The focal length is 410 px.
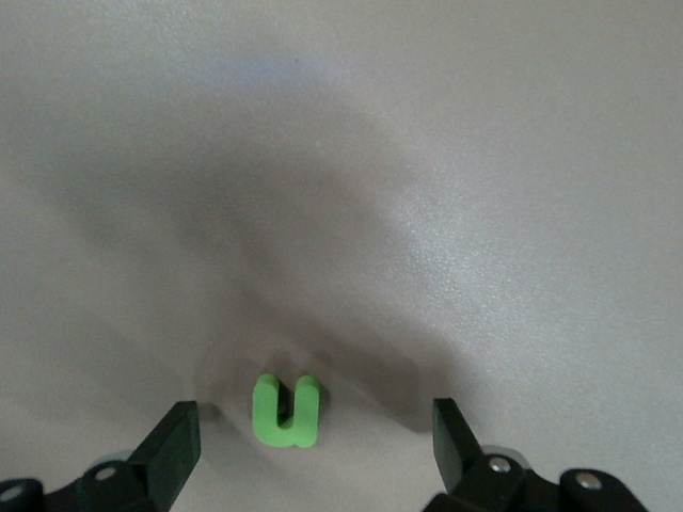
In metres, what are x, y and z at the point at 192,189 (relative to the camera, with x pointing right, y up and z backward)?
(-0.052, 0.024, -0.142)

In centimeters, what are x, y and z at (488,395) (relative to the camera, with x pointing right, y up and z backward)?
(5.4, -5.1, -15.3)

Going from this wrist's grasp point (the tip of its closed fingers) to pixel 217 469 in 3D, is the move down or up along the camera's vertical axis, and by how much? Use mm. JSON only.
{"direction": "down", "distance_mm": 20}

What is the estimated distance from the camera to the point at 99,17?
0.135 m

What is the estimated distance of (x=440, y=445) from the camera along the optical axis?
137 mm

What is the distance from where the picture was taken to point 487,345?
0.150 m

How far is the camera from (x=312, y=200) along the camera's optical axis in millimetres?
143

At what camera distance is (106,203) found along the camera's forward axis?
0.142 m

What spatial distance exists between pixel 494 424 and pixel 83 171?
17.3cm

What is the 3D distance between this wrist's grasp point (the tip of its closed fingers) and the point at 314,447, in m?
0.015

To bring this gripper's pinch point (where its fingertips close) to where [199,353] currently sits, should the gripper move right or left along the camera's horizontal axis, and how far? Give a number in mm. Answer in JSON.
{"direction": "left", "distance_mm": 42}

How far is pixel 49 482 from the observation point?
154 millimetres

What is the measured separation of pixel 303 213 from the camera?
5.66 inches

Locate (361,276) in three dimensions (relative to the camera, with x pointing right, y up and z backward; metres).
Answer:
(0.006, -0.007, -0.147)

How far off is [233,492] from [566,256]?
15.2 centimetres

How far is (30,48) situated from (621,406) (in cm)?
24.4

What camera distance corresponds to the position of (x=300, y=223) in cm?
14.4

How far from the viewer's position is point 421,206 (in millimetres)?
144

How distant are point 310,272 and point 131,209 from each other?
6.6 centimetres

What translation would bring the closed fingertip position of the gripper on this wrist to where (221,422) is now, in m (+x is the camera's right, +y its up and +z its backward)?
(-0.035, -0.002, 0.011)

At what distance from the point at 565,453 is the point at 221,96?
0.595 feet

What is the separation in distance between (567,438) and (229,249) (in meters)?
0.144
